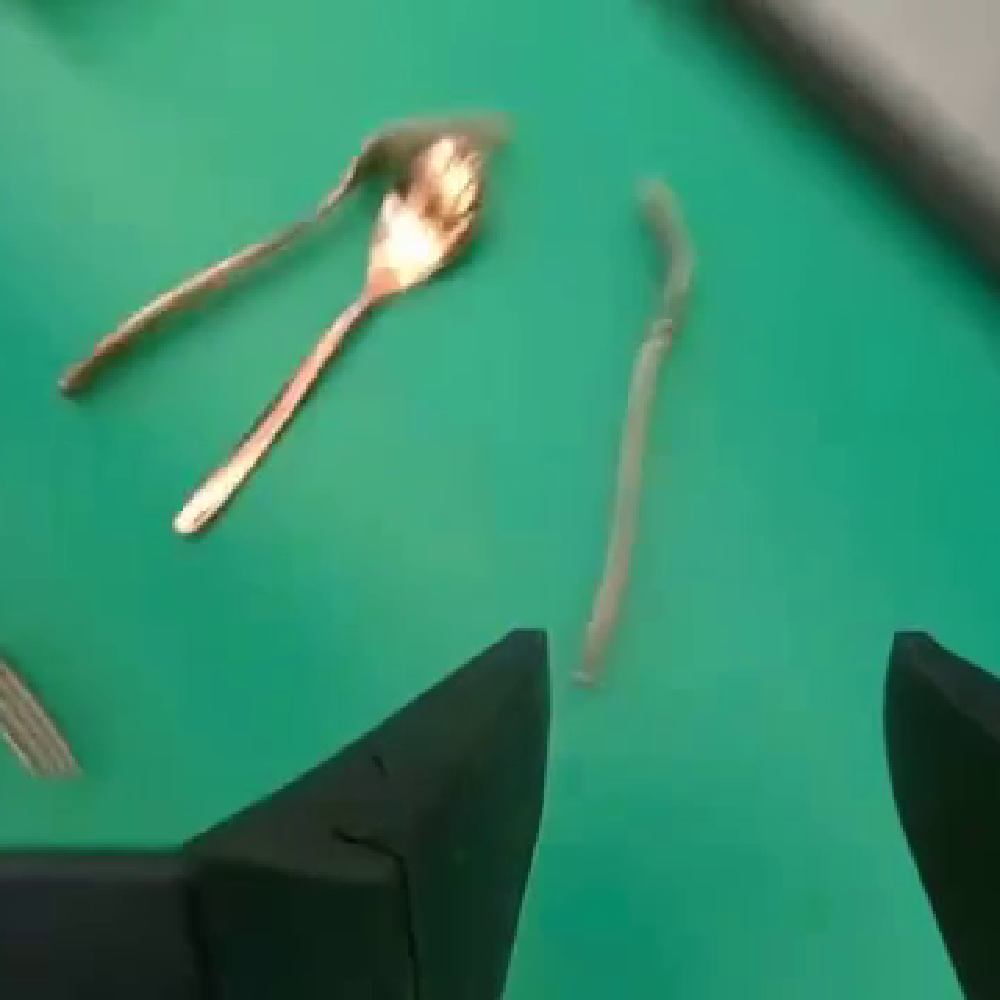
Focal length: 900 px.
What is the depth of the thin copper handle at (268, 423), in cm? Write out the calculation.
True size ≈ 10.3 cm
Opposite edges: (184, 532), (370, 293)
Size in pixels = √((370 - 184)² + (532 - 293)²) = 303 px
Depth = focal length · true size / size in pixels = 900 · 10.3 / 303 = 30.6 cm
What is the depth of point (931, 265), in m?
0.332
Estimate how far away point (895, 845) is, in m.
0.268
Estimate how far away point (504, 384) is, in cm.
31.2
